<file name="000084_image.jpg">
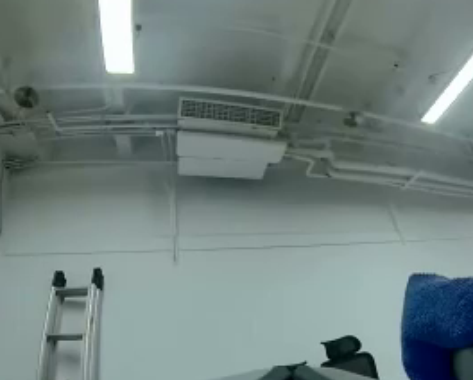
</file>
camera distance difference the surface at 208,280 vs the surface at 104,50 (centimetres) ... 69
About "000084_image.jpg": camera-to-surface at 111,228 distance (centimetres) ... 257
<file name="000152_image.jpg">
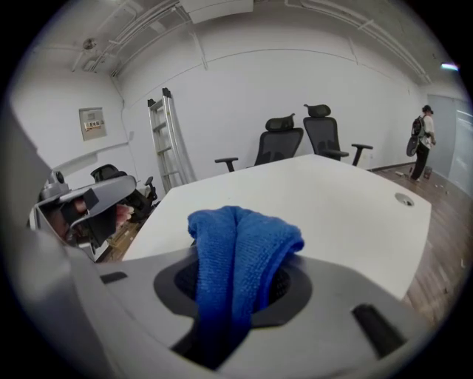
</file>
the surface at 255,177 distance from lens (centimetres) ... 43
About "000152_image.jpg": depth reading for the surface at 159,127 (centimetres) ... 137
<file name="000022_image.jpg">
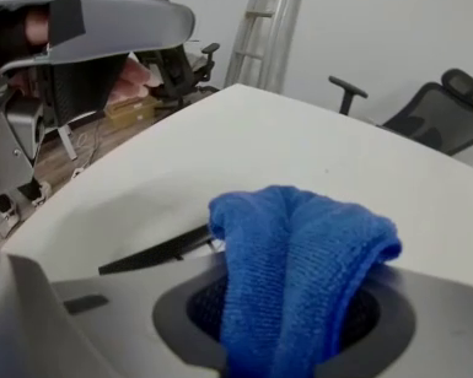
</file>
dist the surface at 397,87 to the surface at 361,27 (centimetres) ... 58
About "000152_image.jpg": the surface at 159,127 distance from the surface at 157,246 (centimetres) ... 186
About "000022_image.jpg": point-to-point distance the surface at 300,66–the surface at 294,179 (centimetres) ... 164
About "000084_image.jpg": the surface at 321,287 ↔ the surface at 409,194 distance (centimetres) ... 220
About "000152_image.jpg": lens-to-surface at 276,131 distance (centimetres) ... 107
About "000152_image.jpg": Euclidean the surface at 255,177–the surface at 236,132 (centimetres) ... 136
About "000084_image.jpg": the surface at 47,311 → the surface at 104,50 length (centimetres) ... 193
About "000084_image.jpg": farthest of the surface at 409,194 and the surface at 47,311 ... surface at 409,194
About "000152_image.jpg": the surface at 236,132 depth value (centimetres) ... 156
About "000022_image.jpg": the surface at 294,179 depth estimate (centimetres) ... 23
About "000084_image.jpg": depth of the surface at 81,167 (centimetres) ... 294
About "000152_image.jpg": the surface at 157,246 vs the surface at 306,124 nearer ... surface at 157,246
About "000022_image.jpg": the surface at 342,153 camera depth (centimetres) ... 27
